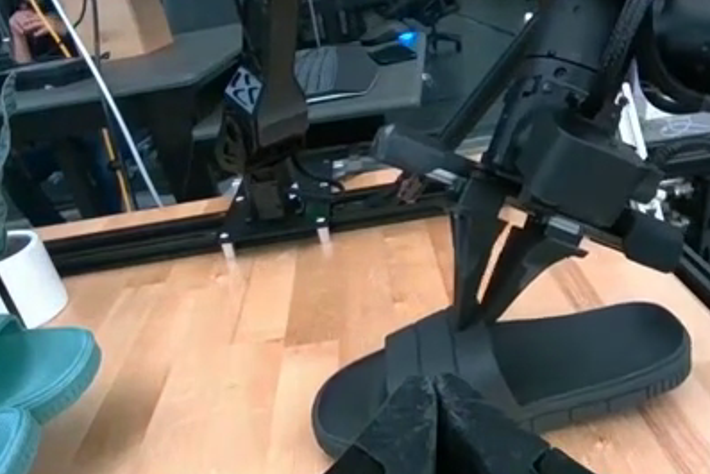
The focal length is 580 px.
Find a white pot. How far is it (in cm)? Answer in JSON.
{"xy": [27, 270], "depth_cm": 56.7}
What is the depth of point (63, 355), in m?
0.381
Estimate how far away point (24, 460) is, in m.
0.304
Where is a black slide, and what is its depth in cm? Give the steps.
Location: (574, 367)
Opposite edges: (320, 391), (689, 349)
Size in the image = √((689 − 320)² + (391 − 349)²) = 371 px
Real size ≈ 23.5 cm
Distance = focal length × real size / size in the image = 580 × 23.5 / 371 = 36.7 cm
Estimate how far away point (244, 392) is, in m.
0.446
